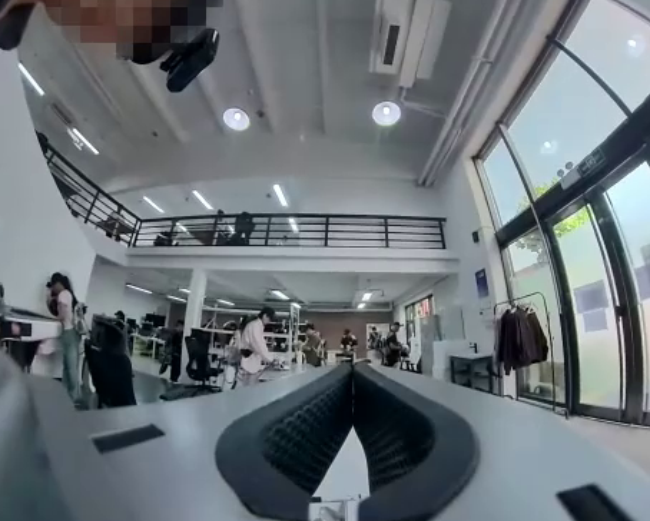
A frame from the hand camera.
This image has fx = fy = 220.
Please determine how far apart the point at (408, 234) and the point at (244, 248) are. Use feet.
It's about 11.2 feet.
Please determine how far apart the point at (344, 178) and the point at (185, 199) are. Use feet.
It's about 19.0 feet.
Please determine how far apart the point at (311, 89) and the point at (441, 153) are. Use feet.
It's about 10.5 feet.
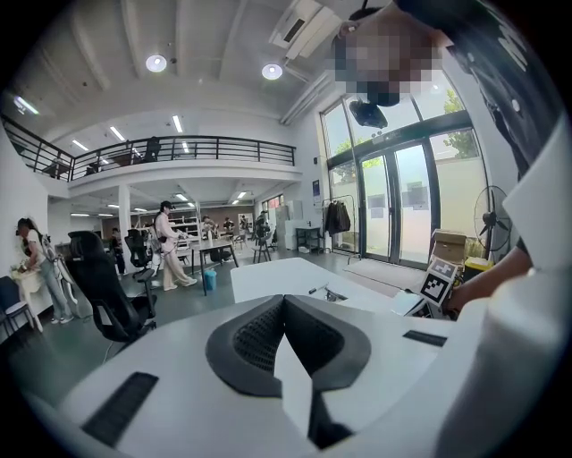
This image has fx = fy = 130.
Please determine how far apart the point at (383, 256) and the point at (266, 167) are. Use feet.
It's about 12.7 feet.
Please determine how far apart the point at (339, 190) and the point at (383, 190) are. Use feet.
It's about 4.2 feet.
Please determine how far apart the point at (227, 147) and the point at (219, 115) are. Use feet.
It's about 4.1 feet.
